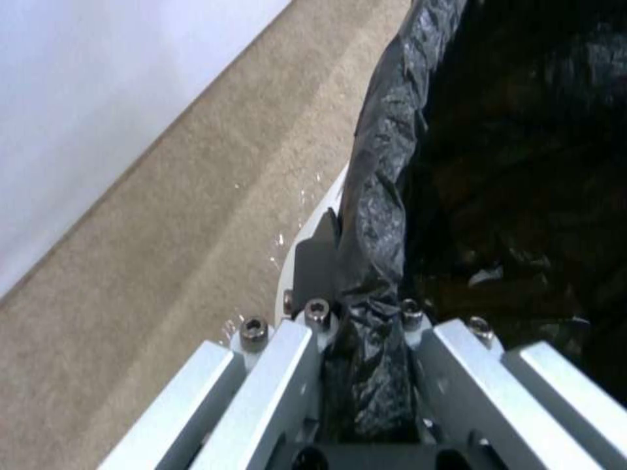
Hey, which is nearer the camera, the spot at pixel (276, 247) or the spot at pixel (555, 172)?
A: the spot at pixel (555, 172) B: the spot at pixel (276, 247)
A: the spot at pixel (555, 172)
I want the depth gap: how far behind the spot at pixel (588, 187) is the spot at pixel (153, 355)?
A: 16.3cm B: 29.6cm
A: 16.3cm
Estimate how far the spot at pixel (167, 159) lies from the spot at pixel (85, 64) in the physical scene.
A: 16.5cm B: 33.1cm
A: 16.5cm
